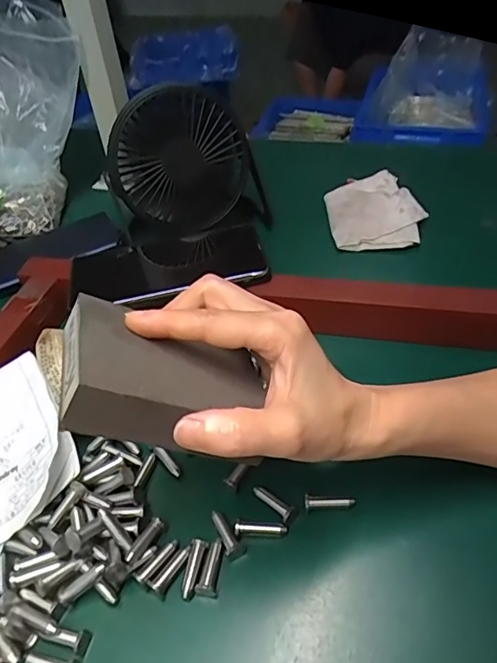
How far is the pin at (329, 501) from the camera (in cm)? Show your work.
Edges: (304, 502), (356, 502)
Physical span ≈ 3.1 cm
Span in pixels = 356 − 304 = 52 px
Focal length ≈ 500 px
Distance from the camera = focal length × physical span ÷ span in pixels = 500 × 3.1 ÷ 52 = 29.8 cm
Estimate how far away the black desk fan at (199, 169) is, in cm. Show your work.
Edges: (106, 159), (254, 160)
Physical span ≈ 14.9 cm
Span in pixels = √((254 − 106)² + (160 − 159)²) = 148 px
Distance from the camera = focal length × physical span ÷ span in pixels = 500 × 14.9 ÷ 148 = 50.3 cm
